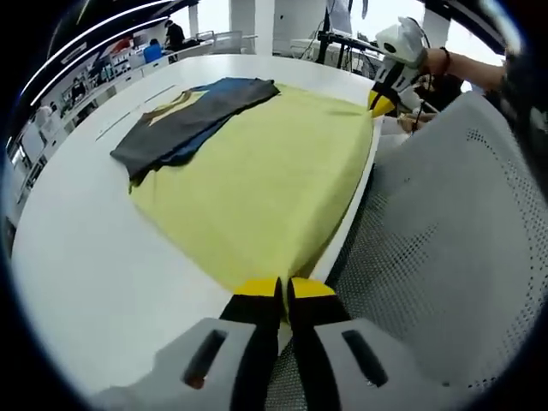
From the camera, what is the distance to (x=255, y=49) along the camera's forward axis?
302.0 centimetres

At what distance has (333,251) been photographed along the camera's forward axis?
145mm

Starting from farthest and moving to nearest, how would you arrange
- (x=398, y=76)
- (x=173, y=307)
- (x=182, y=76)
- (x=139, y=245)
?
(x=182, y=76)
(x=398, y=76)
(x=139, y=245)
(x=173, y=307)

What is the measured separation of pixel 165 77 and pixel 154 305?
811 mm

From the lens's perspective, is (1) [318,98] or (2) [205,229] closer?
(2) [205,229]

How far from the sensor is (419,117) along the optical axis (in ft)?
2.50

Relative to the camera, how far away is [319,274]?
0.434ft

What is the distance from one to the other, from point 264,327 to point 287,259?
0.236 ft

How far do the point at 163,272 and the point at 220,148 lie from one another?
153mm

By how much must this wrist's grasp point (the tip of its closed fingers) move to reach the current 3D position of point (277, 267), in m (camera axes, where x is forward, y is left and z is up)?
(0.005, 0.000, 0.001)

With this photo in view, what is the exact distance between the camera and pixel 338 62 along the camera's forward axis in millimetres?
1323

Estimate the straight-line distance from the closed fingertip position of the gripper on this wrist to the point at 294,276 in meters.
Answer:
0.01

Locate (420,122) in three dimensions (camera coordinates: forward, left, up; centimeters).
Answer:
(71.4, -77.7, 43.8)

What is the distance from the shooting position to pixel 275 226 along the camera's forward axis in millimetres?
152

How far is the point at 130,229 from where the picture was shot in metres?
0.14

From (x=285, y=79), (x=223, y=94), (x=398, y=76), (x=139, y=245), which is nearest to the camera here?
(x=139, y=245)

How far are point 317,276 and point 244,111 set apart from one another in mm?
257

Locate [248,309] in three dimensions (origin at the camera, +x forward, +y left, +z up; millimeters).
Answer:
(76, 16, -53)

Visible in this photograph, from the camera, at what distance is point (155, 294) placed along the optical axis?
111 mm

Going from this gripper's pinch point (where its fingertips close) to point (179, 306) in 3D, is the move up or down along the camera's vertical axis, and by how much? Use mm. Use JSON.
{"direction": "down", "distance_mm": 33}

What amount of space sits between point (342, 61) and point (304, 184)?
74.86 inches

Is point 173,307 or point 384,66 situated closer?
point 173,307

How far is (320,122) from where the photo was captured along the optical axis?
0.829 feet

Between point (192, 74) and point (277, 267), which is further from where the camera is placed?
point (192, 74)

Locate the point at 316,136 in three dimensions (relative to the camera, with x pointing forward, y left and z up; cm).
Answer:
(23.0, -4.7, 8.7)

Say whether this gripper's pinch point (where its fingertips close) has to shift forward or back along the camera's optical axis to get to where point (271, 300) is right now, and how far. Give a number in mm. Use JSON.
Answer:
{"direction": "back", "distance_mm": 41}
